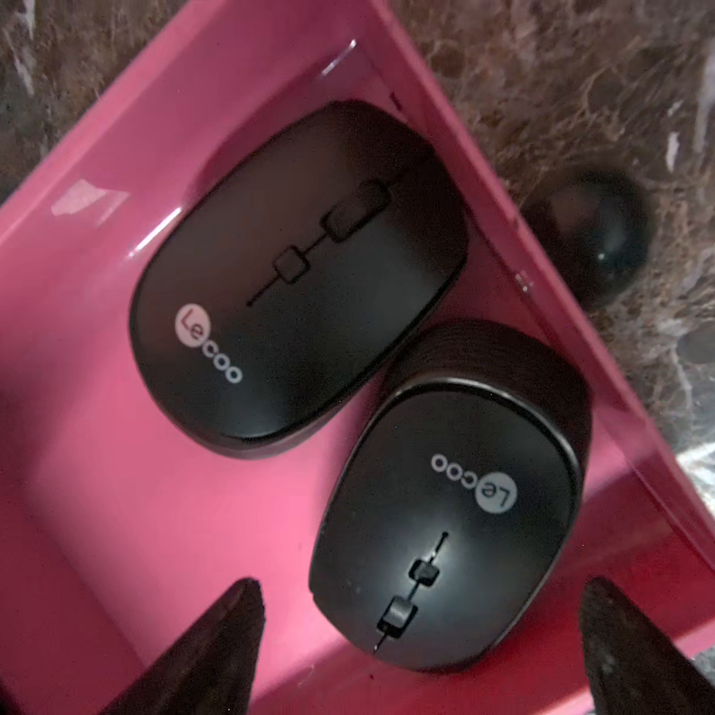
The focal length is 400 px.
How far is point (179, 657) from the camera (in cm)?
6.9
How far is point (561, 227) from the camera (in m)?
0.085
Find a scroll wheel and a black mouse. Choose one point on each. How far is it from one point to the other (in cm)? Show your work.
Scroll wheel: at (369, 199), depth ≈ 9.1 cm
Black mouse: at (313, 259), depth ≈ 9.1 cm
Offset across the image ≈ 1.8 cm
Depth offset = 9.1 - 9.1 = 0.0 cm
Total distance = √(offset across the image² + depth offset²) = √(1.8² + 0.0²) = 1.8 cm
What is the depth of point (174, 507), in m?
0.137
